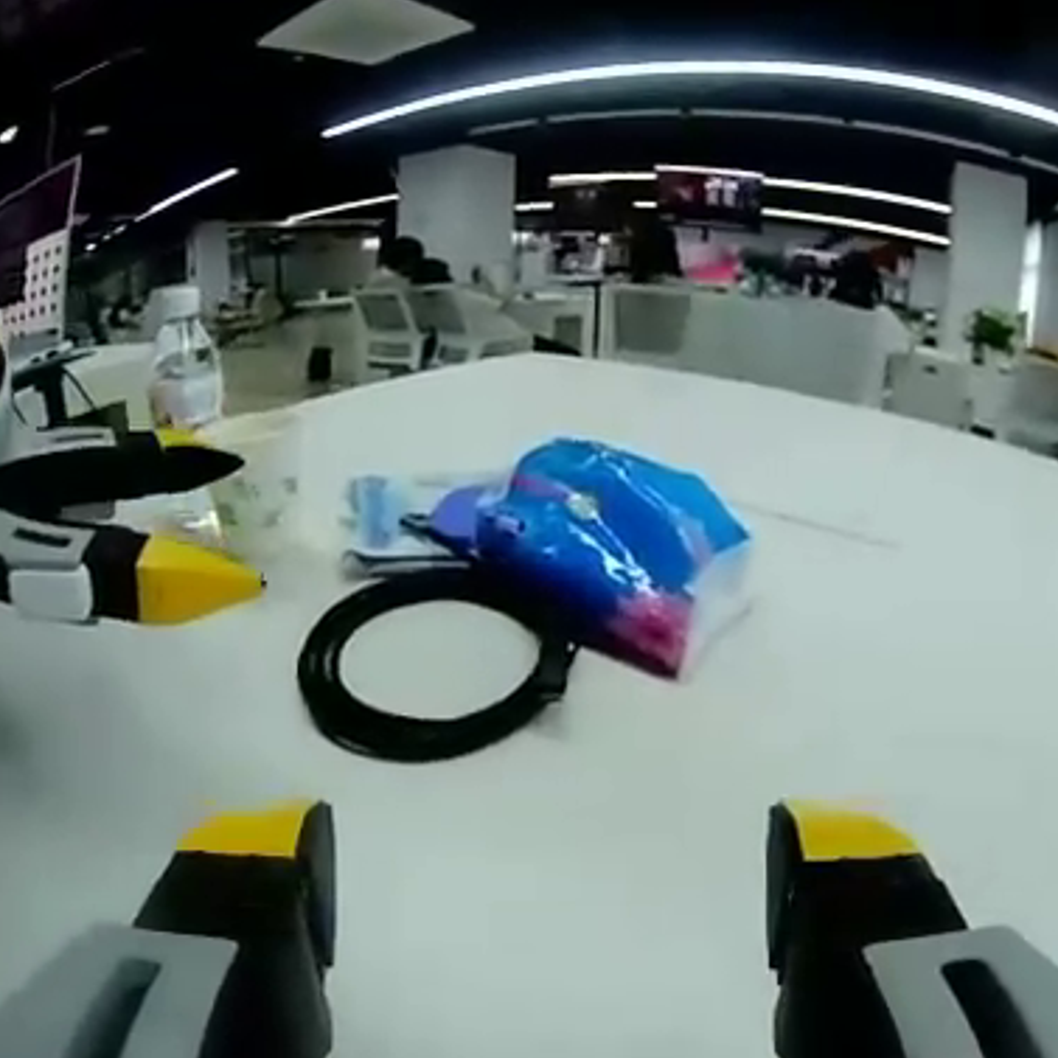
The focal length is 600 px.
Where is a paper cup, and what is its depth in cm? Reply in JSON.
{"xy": [256, 500], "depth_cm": 33.2}
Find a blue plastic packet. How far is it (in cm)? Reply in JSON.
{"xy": [613, 534], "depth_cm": 29.0}
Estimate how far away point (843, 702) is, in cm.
24.6
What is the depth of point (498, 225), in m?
5.508
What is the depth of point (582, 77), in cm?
347.0
